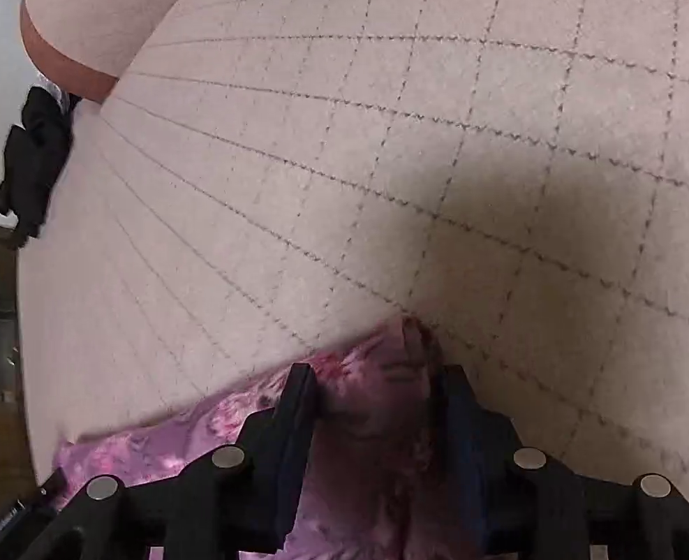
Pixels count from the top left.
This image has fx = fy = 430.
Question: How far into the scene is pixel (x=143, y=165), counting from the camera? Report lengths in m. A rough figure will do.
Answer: 0.33 metres

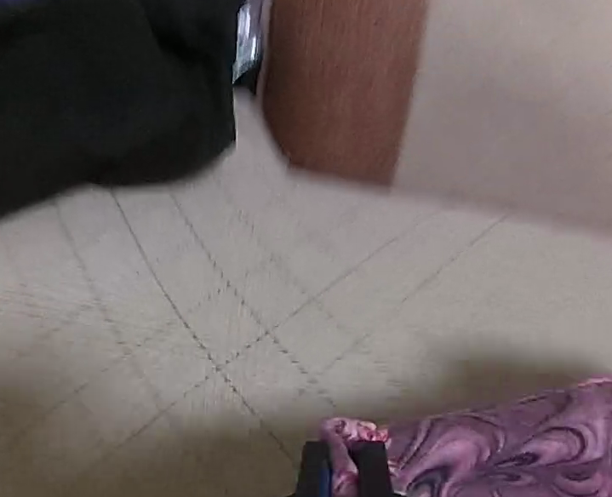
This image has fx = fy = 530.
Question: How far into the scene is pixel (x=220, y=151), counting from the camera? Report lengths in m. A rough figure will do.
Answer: 0.33 metres

